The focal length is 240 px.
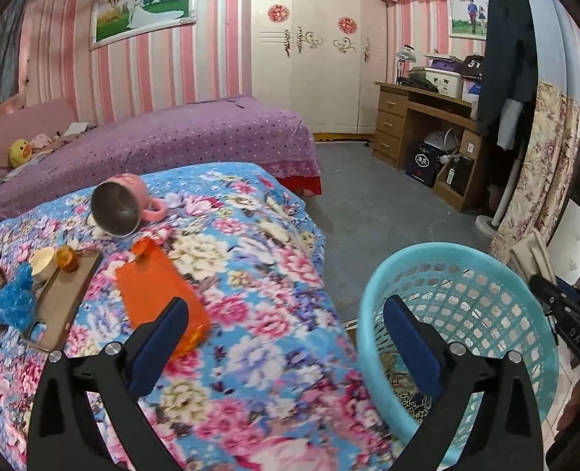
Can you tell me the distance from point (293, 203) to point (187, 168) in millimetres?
202

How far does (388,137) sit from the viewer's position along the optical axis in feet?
6.126

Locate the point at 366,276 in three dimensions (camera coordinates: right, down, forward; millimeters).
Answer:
(298, 161, 891)

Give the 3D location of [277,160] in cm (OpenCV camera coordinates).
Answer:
(-5.4, -32.0, 98.6)

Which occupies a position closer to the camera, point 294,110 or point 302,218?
point 302,218

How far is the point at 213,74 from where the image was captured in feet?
7.155

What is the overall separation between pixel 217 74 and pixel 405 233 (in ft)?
8.358

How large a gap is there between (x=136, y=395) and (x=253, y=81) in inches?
93.40

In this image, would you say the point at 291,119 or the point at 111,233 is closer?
the point at 111,233

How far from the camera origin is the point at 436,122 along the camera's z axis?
156.0 cm

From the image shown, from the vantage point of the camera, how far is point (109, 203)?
0.255m

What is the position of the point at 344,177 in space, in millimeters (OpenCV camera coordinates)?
(388, -412, 1655)

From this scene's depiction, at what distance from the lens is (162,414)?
107mm

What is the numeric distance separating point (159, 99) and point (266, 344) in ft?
9.695

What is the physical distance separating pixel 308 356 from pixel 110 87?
3193mm

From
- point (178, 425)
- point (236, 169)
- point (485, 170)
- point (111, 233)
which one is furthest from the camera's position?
point (485, 170)

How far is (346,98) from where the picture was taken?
2.246 m

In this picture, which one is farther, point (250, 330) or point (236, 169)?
point (236, 169)

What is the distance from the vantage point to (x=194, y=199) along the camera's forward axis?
1.031 feet

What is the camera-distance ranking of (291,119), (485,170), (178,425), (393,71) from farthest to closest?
(393,71) → (485,170) → (291,119) → (178,425)

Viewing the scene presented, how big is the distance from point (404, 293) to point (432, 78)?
2.136 metres

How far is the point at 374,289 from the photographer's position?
7.61 inches

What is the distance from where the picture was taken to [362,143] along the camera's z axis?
2.514 metres
